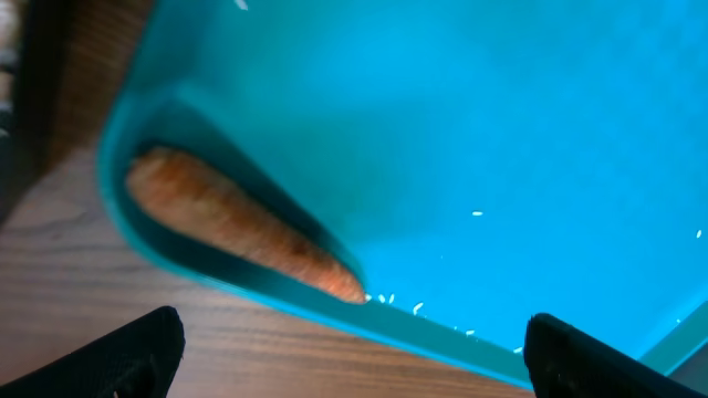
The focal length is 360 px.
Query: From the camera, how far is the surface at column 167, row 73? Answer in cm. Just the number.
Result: 12.7
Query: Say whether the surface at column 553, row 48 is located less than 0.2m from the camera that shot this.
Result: Yes
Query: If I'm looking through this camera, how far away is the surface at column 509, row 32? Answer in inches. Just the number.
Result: 5.9
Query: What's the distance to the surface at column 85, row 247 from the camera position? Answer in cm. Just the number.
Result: 15.8
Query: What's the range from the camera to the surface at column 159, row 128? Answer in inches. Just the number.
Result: 5.4
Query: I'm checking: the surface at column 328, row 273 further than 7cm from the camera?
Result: Yes
